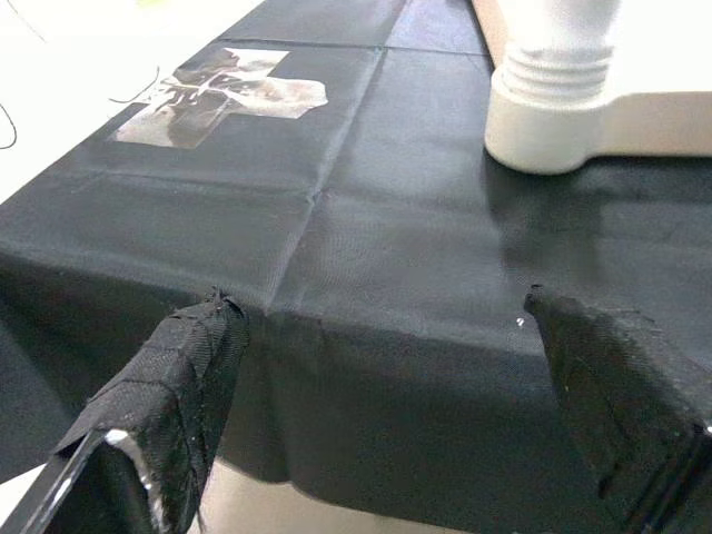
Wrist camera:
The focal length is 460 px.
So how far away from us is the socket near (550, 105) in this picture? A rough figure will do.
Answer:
Around 227 millimetres.
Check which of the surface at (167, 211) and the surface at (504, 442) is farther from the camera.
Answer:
The surface at (167, 211).
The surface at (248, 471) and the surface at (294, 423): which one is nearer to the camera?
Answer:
The surface at (294, 423).
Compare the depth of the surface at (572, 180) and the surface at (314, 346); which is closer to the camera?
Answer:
The surface at (314, 346).
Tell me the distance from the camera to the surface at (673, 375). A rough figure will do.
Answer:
Around 64 millimetres.
